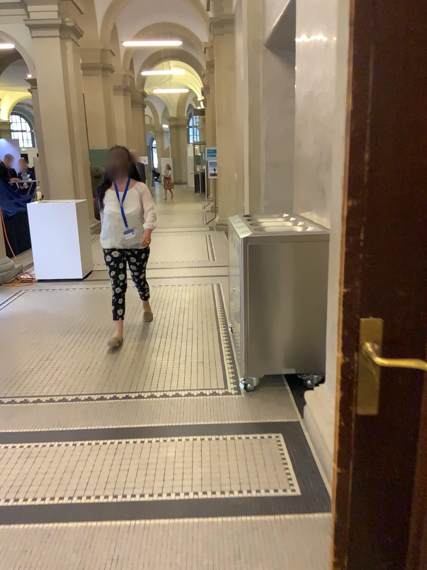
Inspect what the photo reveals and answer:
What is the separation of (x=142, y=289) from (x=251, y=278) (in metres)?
1.43

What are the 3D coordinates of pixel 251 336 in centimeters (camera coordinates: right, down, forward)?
(23, 35, 285)

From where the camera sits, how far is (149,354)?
3699 mm

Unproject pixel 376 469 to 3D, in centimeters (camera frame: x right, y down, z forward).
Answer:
(38, 45, 112)

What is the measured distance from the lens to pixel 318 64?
2.97 metres

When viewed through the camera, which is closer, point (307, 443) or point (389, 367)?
point (389, 367)

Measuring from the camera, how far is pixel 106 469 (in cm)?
229

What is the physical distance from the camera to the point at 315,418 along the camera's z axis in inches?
97.0

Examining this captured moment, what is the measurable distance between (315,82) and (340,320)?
2.48 m

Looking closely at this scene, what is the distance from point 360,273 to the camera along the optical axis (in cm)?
103

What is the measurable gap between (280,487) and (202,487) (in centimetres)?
35

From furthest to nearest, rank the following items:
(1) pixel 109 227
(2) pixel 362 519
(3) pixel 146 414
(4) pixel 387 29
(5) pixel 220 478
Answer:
(1) pixel 109 227 > (3) pixel 146 414 > (5) pixel 220 478 > (2) pixel 362 519 > (4) pixel 387 29

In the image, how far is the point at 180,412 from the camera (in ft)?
9.26

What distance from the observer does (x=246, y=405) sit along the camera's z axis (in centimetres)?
288

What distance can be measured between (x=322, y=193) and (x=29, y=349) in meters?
2.59

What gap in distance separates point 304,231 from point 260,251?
30cm

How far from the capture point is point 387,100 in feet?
3.24

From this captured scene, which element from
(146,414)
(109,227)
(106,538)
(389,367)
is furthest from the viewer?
(109,227)

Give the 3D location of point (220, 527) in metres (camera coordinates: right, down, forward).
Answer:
(0.03, 1.01, 1.93)

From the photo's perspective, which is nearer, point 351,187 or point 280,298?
point 351,187

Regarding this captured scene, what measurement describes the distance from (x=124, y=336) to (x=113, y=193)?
1204mm

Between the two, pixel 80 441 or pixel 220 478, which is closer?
pixel 220 478

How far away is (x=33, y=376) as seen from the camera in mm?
3350
